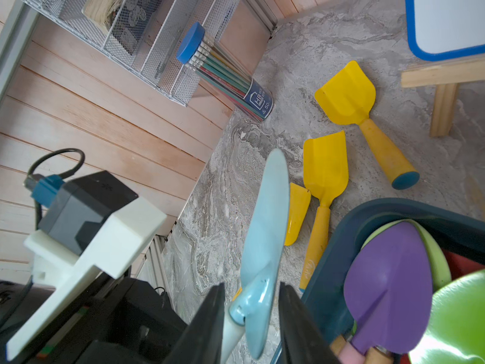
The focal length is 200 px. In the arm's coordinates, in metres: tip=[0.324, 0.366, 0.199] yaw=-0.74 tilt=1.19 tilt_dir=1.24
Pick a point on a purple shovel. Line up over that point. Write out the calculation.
Purple shovel: at (389, 281)
Spot straight below the gripper: (372, 306)
Gap right in the picture ≈ 0.021 m
Gap up in the picture ≈ 0.017 m
Picture right, in the arm's axes = (cos(yaw), sin(yaw)) = (cos(-0.74), sin(-0.74)) = (0.738, -0.674)
Picture up, in the arm's axes = (-sin(yaw), cos(yaw)) = (0.674, 0.738)
Move = gap right · picture right + gap up · picture up = 0.021 · (0.738, -0.674) + 0.017 · (0.674, 0.738) = (0.027, -0.002) m
Goal = tip + move = (0.324, 0.366) + (0.027, -0.002) = (0.351, 0.364) m
Length of the move = √(0.027² + (-0.002)²) = 0.027 m
Lined up already (within 0.02 m)? 0.027 ≥ 0.02, so no
